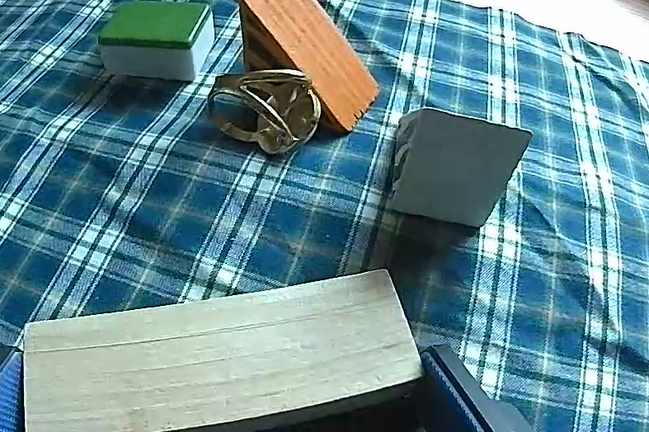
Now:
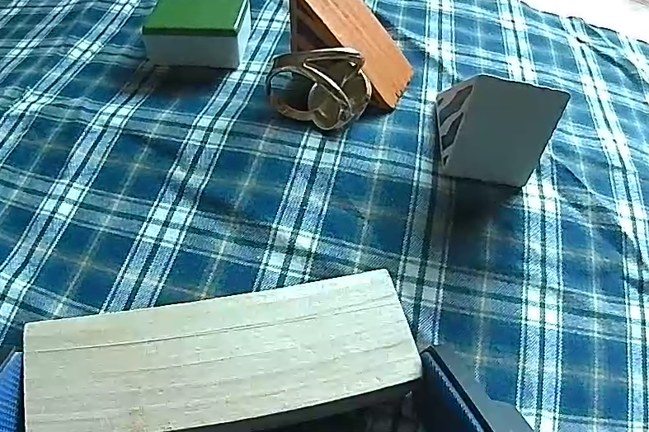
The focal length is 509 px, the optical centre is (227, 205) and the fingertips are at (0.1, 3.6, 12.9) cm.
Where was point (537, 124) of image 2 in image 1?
[495, 160]
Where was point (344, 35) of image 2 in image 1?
[298, 51]
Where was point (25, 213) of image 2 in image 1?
out of view
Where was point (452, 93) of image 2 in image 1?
[408, 121]
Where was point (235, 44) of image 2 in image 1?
[189, 56]
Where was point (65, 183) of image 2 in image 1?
[7, 197]
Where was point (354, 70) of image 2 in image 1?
[303, 91]
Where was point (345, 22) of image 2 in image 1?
[301, 38]
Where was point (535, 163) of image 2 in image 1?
[497, 201]
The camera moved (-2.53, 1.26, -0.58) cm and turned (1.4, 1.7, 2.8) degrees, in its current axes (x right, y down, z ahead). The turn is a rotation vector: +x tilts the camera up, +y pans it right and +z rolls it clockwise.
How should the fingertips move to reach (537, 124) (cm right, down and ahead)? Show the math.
In image 1: (495, 160)
Lens distortion: too large to triangulate
Estimated depth ≈ 12.8 cm
Right of the camera ≈ 9.1 cm
Down from the camera ≈ -2.4 cm
Offset = (right, down, depth) − fingertips = (9.1, -2.4, 12.8) − (0.1, 3.6, 12.9) = (9.0, -6.0, -0.1) cm
Between the fingers? no
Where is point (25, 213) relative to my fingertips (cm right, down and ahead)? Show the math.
In image 1: out of view, so can't triangulate
Estimated depth ≈ 16.0 cm
Right of the camera ≈ -6.7 cm
Down from the camera ≈ 0.2 cm
Offset = (right, down, depth) − fingertips = (-6.7, 0.2, 16.0) − (0.1, 3.6, 12.9) = (-6.8, -3.4, 3.1) cm
Between the fingers? no
